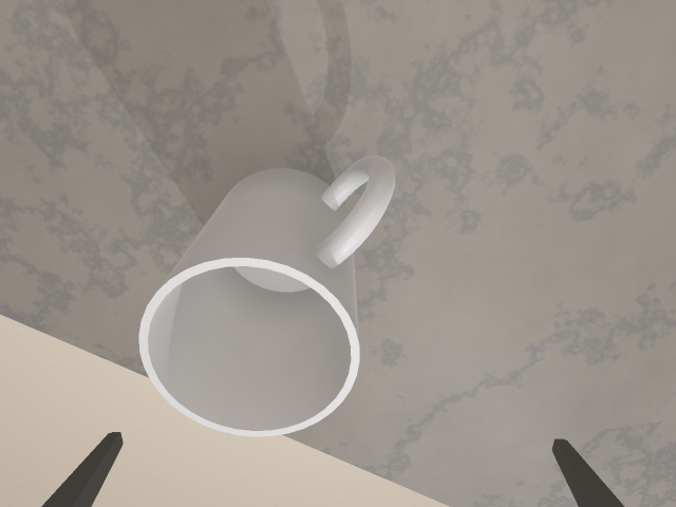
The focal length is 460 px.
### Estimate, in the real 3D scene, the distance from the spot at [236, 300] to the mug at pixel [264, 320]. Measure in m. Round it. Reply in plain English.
Going straight from the spot at [236, 300] to the mug at pixel [264, 320] covers 0.02 m.

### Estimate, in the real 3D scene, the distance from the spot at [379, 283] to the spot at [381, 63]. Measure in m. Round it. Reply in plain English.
Going straight from the spot at [379, 283] to the spot at [381, 63] covers 0.12 m.

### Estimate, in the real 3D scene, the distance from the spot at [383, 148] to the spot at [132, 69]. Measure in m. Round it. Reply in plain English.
Going straight from the spot at [383, 148] to the spot at [132, 69] covers 0.13 m.

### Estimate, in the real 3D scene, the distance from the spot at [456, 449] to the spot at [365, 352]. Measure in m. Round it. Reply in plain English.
Going straight from the spot at [456, 449] to the spot at [365, 352] covers 0.11 m.

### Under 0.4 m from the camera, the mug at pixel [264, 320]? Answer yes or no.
yes

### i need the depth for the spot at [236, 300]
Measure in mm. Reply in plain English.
Seen from the camera, the spot at [236, 300] lies at a depth of 239 mm.

